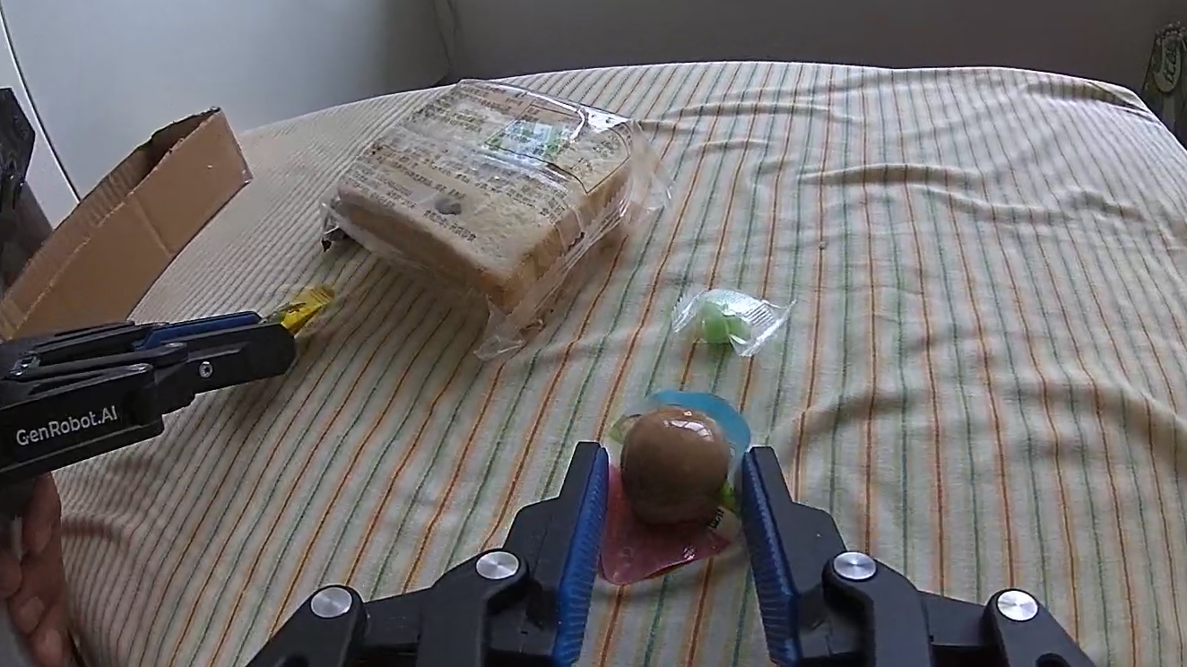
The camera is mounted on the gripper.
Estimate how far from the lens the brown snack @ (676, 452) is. 11.2cm
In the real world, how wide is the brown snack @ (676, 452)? 2.3cm
